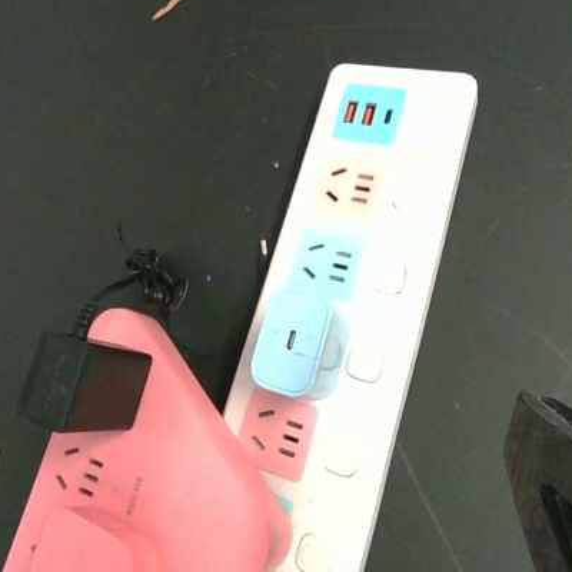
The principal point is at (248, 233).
**Give the 3D coordinates of the plug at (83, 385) relative to the camera origin, in centimetres, with the axis convention x right, y down, z forward.**
(-6.2, 5.8, 21.1)

**Vector, fingertips to the socket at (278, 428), camera axes x right, y down, z forward, centimetres.**
(1.3, 5.6, 16.0)

